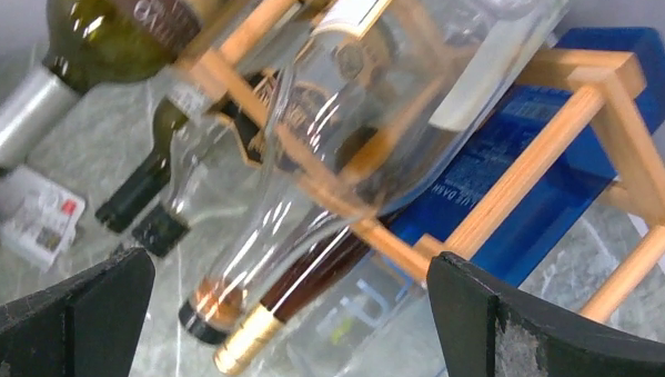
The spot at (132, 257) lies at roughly 5.3 inches from the camera.
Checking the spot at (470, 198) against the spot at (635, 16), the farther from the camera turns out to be the spot at (635, 16).
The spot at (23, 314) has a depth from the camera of 3.5 inches.
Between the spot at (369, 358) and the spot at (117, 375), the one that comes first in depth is the spot at (117, 375).
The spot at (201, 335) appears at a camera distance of 8.9 inches.
